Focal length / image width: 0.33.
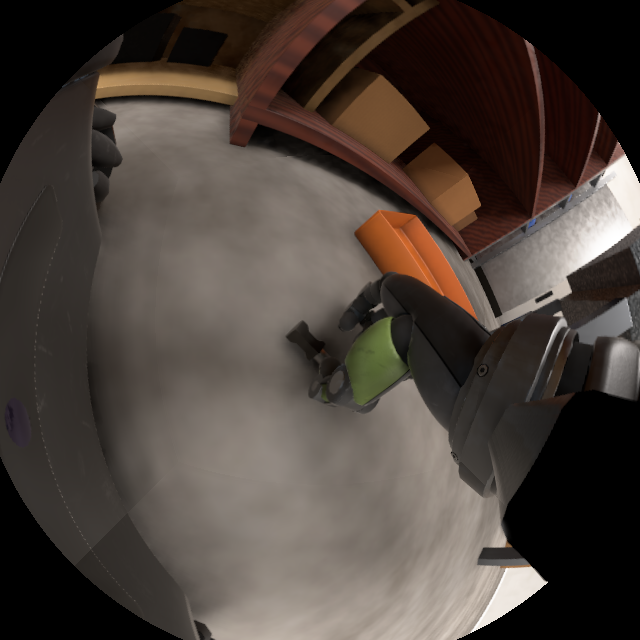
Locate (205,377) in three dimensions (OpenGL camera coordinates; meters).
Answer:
(-0.077, -0.039, -0.123)

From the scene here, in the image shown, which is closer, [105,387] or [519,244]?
[105,387]

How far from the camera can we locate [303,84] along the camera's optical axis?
331 mm

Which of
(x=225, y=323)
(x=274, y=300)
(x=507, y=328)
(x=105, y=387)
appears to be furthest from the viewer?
(x=274, y=300)

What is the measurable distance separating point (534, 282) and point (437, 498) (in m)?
1.970

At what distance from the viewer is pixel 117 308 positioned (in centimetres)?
9.8

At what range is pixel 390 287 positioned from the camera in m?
0.112

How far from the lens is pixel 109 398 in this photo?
0.251 feet

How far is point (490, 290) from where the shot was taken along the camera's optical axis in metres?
1.441

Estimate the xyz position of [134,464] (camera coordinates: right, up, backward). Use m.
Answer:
(-0.114, -0.089, -0.069)

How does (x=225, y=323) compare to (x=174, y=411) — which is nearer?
(x=174, y=411)

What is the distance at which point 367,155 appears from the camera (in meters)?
0.382

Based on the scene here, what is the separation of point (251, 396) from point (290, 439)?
44 millimetres

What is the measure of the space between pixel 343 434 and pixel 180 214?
0.255 metres

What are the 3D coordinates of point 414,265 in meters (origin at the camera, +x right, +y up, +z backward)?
(0.135, 0.078, -0.273)

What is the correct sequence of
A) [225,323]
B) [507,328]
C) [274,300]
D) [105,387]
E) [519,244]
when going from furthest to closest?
1. [519,244]
2. [274,300]
3. [225,323]
4. [105,387]
5. [507,328]

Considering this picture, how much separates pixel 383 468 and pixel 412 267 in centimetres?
26.1

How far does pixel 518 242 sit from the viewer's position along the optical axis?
3.656ft

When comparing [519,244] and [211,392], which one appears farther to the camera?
[519,244]

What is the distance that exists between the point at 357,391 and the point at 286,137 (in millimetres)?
559

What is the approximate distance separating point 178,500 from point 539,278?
2.233m

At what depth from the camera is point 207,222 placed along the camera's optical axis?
6.60 inches

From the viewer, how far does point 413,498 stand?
17.7 centimetres
